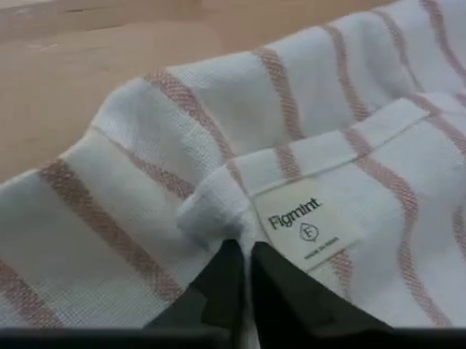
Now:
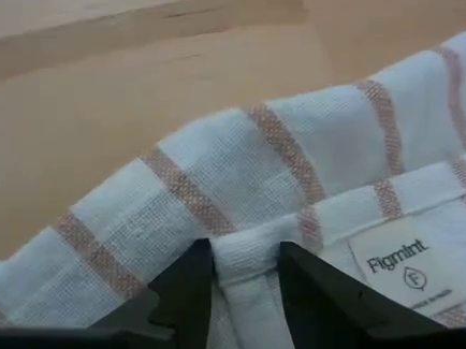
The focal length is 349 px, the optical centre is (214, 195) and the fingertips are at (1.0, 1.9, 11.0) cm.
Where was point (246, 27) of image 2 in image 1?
[146, 22]
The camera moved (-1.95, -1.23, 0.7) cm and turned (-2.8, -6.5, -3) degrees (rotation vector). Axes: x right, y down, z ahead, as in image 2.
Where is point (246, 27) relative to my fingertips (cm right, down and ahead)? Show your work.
In image 1: (146, 22)
Lens distortion: small
Without the rotation = (146, 22) rotated by (2.8, 6.5, 3) degrees = (195, 1)
Parallax in x = 195 - 246 = -51 px
Pixels from centre = 195 - 214 = -19 px
Depth = (focal length * move right - pixels from centre * move ahead) / parallax = (349 * (-1.95) - (-19) * 0.7) / (-51) = (-680.55 - (-13.3)) / (-51) = -667.25 / (-51) = 13.1 cm
Right of the camera = (x - centre x) * depth / focal length = (246 - 214) * 13.1 / 349 = 1.2 cm
Down from the camera = (y - centre y) * depth / focal length = (27 - 195) * 13.1 / 349 = -6.3 cm
From the fingertips = (right, down, depth) - fingertips = (1.2, -6.3, 13.1) - (1.0, 1.9, 11.0) = (0.2, -8.2, 2.1) cm
Would the fingertips close on that exact spot? no
